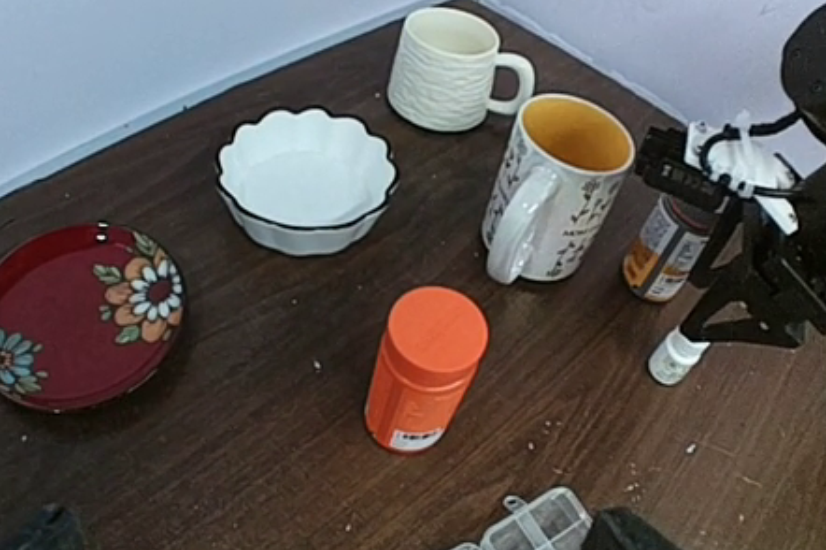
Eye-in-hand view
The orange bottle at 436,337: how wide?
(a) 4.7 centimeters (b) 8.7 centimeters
(a) 4.7 centimeters

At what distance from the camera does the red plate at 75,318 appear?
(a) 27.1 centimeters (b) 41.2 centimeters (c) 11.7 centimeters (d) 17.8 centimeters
(b) 41.2 centimeters

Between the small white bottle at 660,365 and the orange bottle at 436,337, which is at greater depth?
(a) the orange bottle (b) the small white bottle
(b) the small white bottle

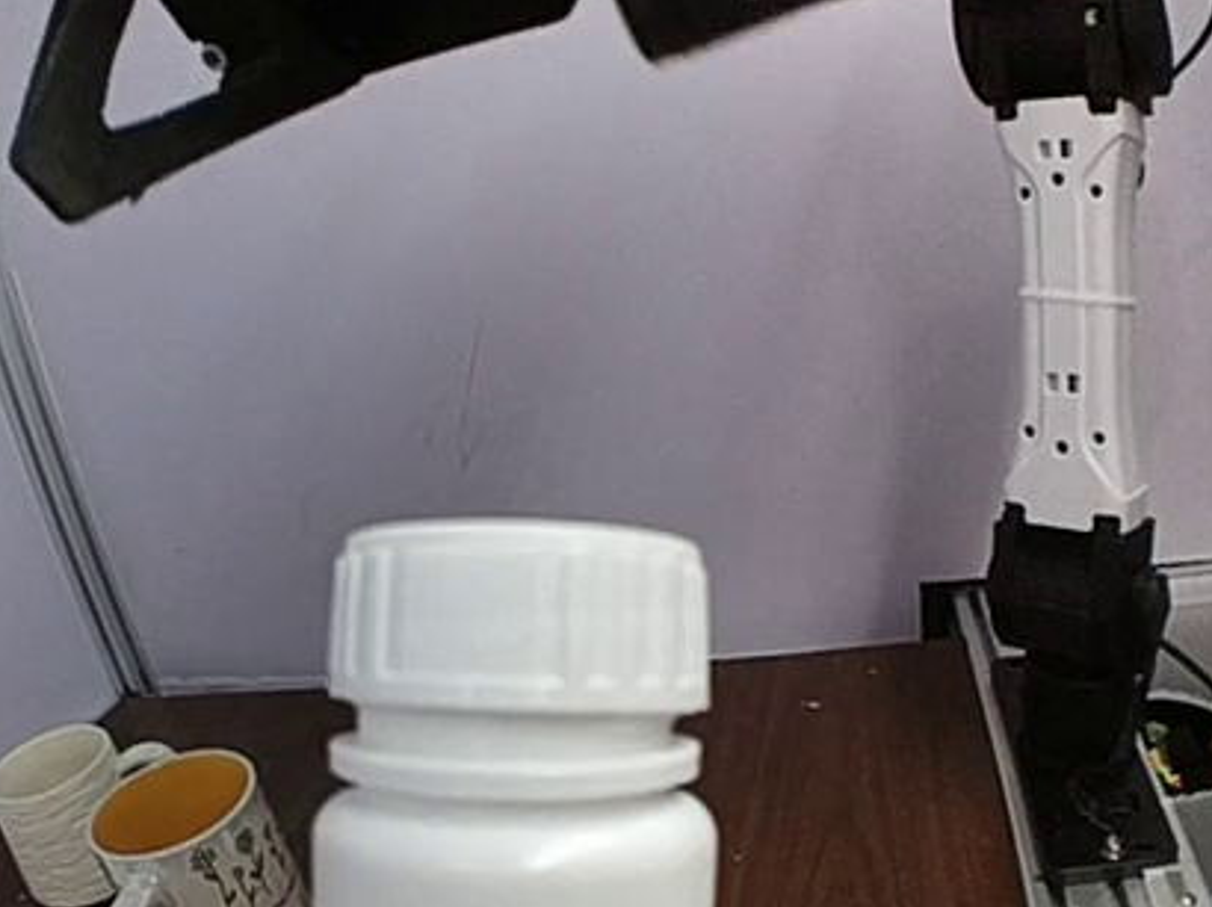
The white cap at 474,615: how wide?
1.3 centimeters

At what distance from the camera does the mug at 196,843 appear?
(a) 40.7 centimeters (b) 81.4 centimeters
(a) 40.7 centimeters

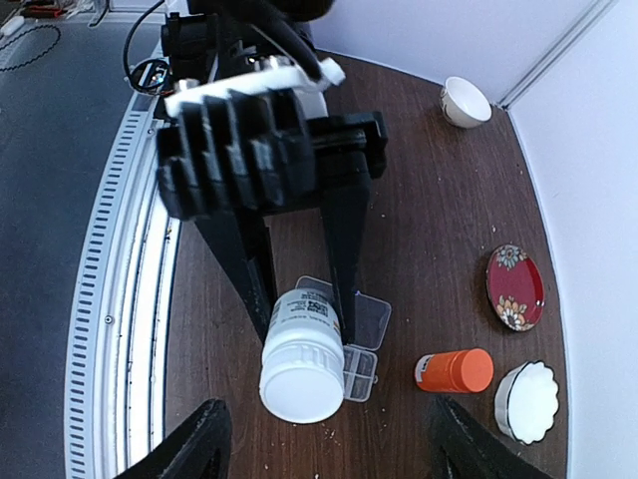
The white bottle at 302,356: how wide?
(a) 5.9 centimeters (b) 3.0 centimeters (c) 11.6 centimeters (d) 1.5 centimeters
(b) 3.0 centimeters

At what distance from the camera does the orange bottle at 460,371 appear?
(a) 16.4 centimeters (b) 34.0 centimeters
(b) 34.0 centimeters

